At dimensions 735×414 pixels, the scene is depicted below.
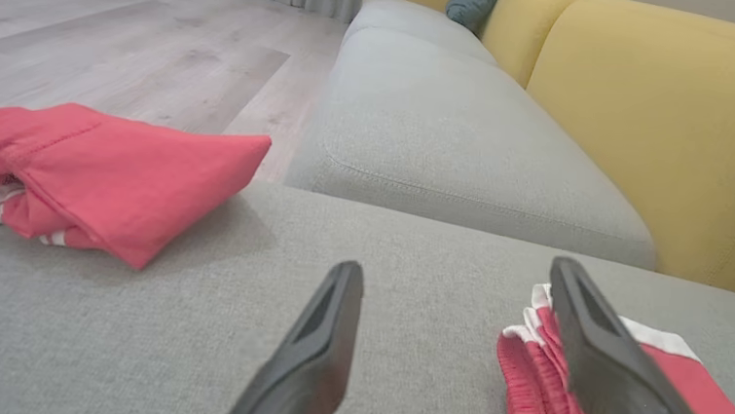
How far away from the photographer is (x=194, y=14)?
2.60m

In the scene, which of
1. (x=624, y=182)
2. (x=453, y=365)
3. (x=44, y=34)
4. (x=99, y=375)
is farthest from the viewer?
(x=44, y=34)

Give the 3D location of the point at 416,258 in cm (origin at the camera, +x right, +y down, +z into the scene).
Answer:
(4.0, 4.2, 38.2)

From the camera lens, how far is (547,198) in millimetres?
663

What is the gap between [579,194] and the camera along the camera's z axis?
693 millimetres

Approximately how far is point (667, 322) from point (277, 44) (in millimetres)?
2452

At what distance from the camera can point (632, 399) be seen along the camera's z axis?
0.211ft

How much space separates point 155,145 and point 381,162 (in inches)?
13.64

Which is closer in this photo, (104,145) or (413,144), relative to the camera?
(104,145)

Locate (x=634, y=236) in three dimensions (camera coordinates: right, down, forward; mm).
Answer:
(408, 43, 672)

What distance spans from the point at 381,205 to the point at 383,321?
32.4cm

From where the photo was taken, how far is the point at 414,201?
0.62 m

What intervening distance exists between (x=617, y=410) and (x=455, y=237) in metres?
0.38

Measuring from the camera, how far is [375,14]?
1925mm

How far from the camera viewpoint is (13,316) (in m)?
0.26

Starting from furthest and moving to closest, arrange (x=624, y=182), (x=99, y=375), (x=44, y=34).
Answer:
(x=44, y=34) → (x=624, y=182) → (x=99, y=375)

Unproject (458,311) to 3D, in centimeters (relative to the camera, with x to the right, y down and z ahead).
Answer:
(6.3, 7.3, 32.7)

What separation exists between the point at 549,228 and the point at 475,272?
1.008 feet

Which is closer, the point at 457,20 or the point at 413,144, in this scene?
the point at 413,144

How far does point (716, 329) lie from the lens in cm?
38.2

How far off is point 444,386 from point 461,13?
2355mm

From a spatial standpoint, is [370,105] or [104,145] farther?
[370,105]

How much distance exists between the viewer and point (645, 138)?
0.84 meters
